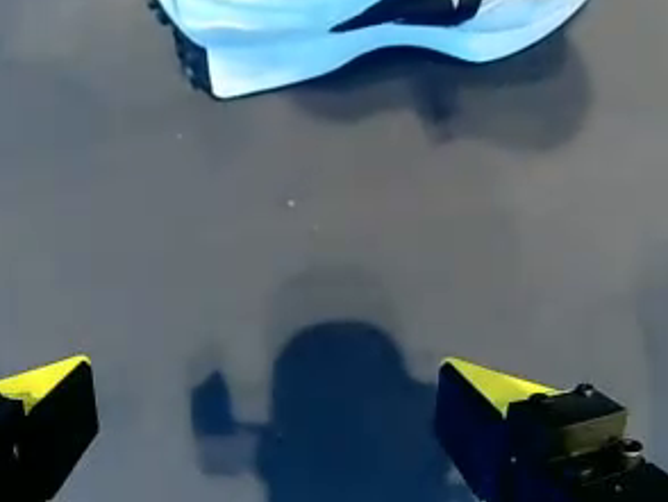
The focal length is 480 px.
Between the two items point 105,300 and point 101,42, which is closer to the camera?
point 105,300

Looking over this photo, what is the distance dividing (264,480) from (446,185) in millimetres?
186

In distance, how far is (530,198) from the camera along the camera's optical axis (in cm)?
25.2

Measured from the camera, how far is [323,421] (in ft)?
0.782

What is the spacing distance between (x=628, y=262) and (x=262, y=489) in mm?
242

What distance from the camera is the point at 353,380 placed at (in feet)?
0.791

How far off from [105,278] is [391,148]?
0.176m

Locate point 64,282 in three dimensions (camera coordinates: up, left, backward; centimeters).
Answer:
(-2.2, 15.5, -24.7)

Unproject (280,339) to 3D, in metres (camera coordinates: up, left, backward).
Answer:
(-0.046, 0.027, -0.244)

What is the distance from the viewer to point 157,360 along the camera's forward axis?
0.794ft

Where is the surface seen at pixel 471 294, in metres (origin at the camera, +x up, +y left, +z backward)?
(-0.024, -0.073, -0.246)

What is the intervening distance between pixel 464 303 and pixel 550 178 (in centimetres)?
8.8

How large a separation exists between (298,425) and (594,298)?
0.177 metres

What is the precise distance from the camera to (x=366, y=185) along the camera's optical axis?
0.832 ft

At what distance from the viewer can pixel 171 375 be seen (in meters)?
0.241

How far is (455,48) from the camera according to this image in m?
0.249

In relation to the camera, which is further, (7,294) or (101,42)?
(101,42)

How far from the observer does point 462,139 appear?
0.257 m

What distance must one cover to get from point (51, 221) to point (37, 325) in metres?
0.065

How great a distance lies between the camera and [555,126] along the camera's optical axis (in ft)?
0.845
